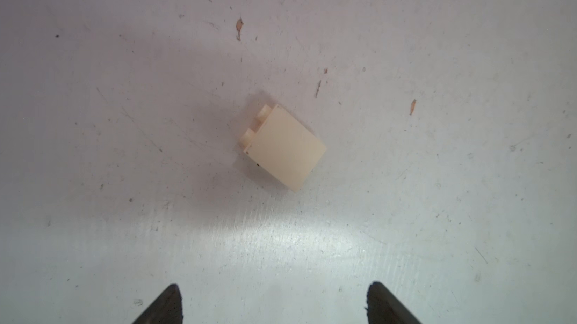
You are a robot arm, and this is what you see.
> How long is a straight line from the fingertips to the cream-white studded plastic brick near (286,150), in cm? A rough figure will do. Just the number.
7
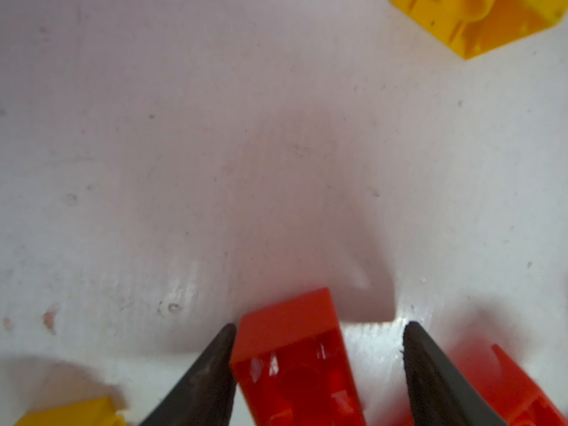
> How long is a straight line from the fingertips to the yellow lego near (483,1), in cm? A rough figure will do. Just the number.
11
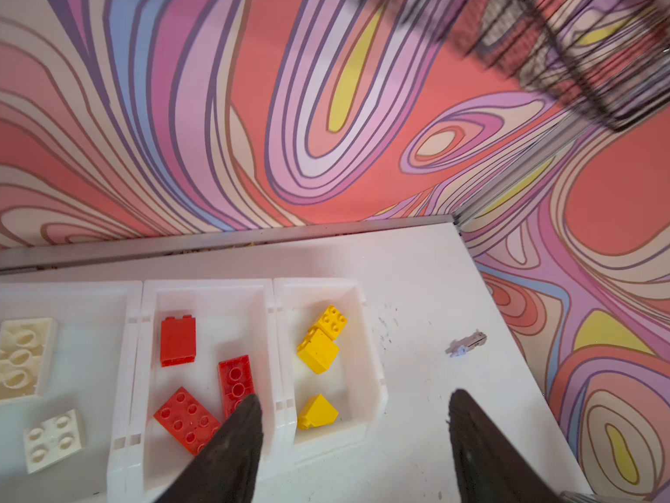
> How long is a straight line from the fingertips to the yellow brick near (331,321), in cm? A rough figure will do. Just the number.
29
